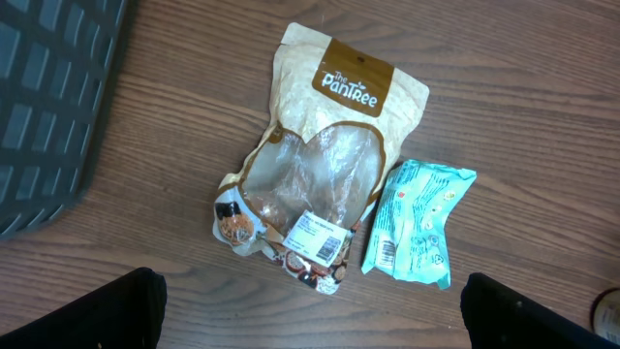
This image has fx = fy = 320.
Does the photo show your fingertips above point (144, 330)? Yes
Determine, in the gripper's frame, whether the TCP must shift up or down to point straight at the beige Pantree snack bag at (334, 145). Down
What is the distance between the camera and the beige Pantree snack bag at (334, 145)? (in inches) Approximately 11.0 inches
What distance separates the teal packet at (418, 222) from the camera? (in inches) Approximately 11.4 inches
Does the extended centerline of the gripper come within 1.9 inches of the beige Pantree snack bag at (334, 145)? Yes
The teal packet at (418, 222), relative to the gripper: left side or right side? Right
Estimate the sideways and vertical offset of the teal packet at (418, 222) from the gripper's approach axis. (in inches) Right by 3.9 inches; down by 3.7 inches
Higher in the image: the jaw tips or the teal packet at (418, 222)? The teal packet at (418, 222)
